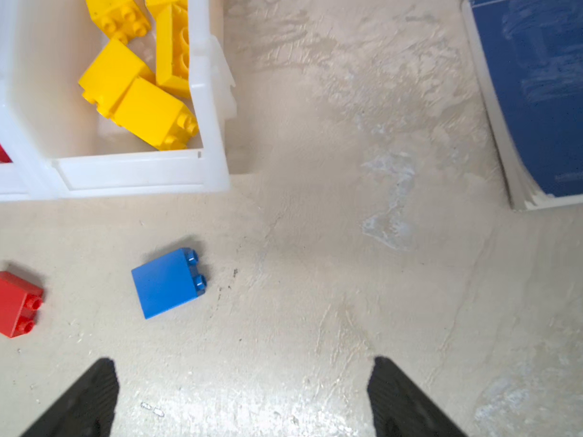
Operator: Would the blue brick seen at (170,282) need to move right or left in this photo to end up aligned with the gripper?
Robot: right
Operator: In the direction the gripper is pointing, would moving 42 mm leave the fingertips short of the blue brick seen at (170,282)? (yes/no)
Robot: yes
